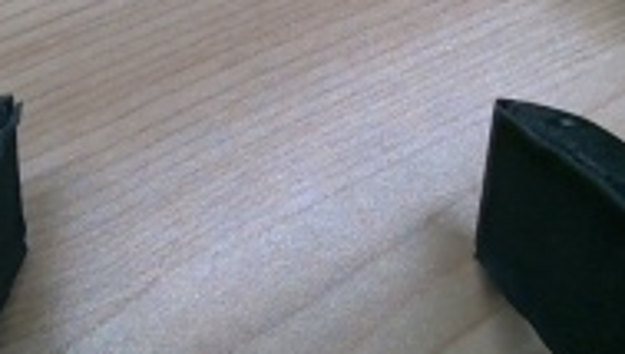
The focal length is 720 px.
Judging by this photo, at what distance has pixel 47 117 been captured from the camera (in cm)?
10.8

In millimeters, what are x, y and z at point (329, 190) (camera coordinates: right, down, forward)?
(2, 2, 111)

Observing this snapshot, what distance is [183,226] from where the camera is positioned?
0.343 ft

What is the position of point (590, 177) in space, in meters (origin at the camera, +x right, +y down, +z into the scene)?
(0.027, 0.000, 0.077)

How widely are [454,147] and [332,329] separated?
0.116 ft

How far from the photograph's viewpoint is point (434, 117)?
0.119 metres

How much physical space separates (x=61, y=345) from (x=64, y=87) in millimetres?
41

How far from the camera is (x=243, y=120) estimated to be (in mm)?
113

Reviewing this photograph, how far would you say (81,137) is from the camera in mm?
108

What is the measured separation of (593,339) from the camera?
0.078 m

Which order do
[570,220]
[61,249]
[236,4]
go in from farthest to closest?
1. [236,4]
2. [61,249]
3. [570,220]

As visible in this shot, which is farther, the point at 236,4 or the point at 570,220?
the point at 236,4

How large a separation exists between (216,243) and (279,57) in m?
0.034

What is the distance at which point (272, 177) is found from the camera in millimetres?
110

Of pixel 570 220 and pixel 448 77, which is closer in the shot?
pixel 570 220

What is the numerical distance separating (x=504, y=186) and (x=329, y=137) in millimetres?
32

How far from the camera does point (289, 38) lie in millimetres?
121

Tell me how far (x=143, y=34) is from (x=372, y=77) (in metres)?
0.039

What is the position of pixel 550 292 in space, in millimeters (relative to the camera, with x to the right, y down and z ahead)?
(25, 12, 84)

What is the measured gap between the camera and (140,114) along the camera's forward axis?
0.364 ft

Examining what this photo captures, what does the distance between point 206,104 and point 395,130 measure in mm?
30

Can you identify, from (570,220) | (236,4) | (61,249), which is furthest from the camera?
(236,4)

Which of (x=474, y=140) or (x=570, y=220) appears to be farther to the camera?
(x=474, y=140)
